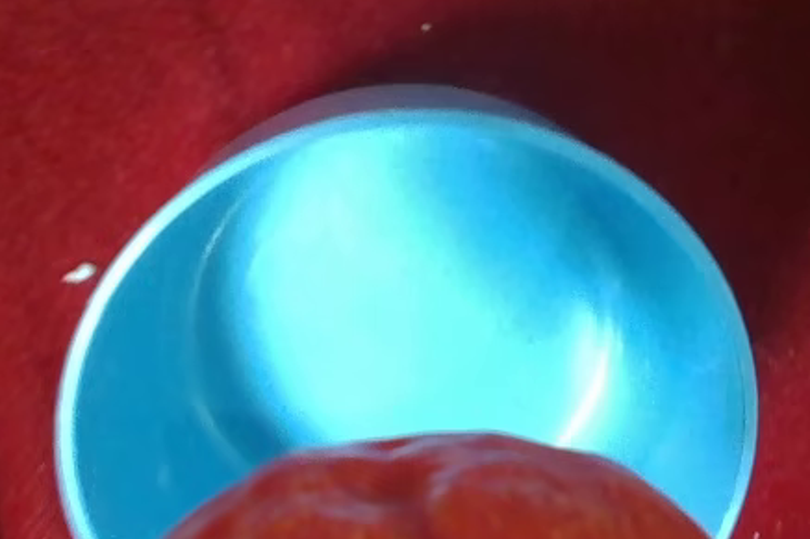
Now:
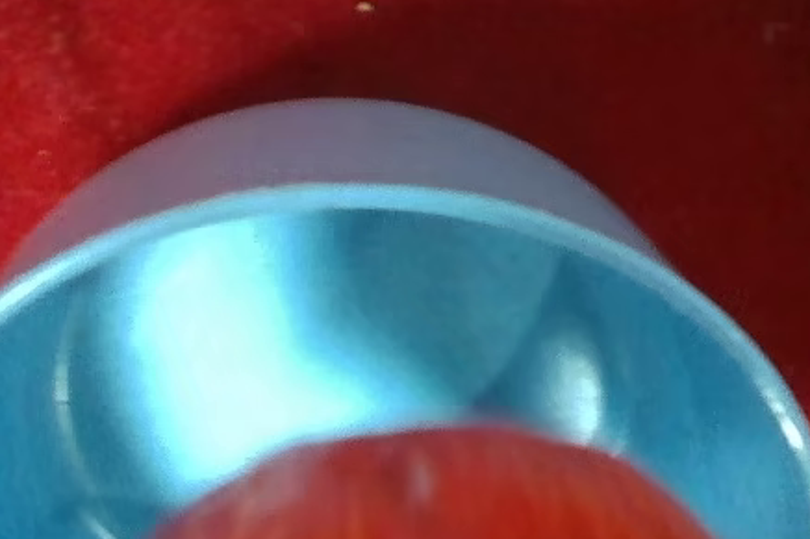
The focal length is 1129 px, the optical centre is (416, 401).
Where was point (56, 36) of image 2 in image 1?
[208, 50]
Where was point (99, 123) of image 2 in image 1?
[233, 113]
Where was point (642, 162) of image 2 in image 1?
[631, 143]
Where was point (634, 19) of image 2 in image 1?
[622, 36]
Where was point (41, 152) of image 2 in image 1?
[190, 135]
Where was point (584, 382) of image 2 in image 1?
[592, 314]
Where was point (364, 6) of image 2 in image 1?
[426, 26]
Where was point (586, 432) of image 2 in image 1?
[594, 356]
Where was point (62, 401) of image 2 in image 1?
[197, 324]
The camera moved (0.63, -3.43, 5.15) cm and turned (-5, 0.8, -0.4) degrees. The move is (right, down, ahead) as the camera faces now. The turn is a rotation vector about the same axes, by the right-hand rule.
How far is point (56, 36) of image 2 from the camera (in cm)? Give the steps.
Match in image 1: (208, 50)
Lens distortion: small
With the camera's turn undone = (208, 50) rotated by (5, -0.8, 0.4) degrees = (188, -64)
Disparity in x = 188 - 56 = 132 px
Pixels from centre = 188 - 416 = -228 px
Depth = (focal length * move right - pixels from centre * move ahead) / disparity = (1129 * 0.63 - (-228) * 5.15) / 132 = (711.27 - (-1174.2)) / 132 = 1885.47 / 132 = 14.3 cm
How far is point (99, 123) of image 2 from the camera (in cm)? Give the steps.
Match in image 1: (233, 113)
Lens distortion: small
With the camera's turn undone = (233, 113) rotated by (5, -0.8, 0.4) degrees = (214, 3)
Disparity in y = 3 - 123 = -120 px
Pixels from centre = 3 - 401 = -398 px
Depth = (focal length * move down - pixels from centre * move ahead) / disparity = (1129 * (-3.43) - (-398) * 5.15) / (-120) = (-3872.47 - (-2049.7)) / (-120) = -1822.77 / (-120) = 15.2 cm
